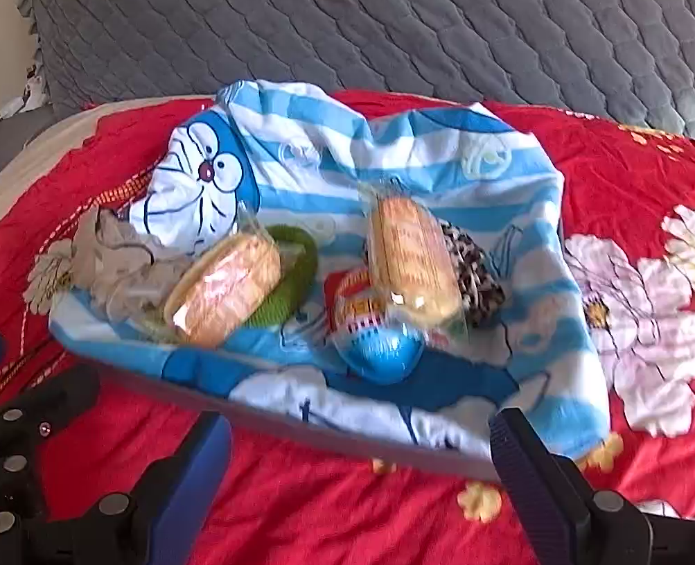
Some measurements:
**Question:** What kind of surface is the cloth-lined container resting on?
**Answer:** It is resting on a floral bedspread or similar fabric covering.

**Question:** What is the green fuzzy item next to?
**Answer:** It is next to a bread roll in a clear wrapper.

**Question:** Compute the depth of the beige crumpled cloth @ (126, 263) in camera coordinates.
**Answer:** approximately 242 millimeters

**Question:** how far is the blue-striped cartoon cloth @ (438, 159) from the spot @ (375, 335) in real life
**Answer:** approximately 162 millimeters

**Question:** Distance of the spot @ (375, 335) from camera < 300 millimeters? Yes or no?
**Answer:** yes

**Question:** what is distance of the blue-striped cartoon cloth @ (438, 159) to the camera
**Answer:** approximately 303 millimeters

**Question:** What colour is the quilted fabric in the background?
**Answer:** The quilted fabric in the background is grey.

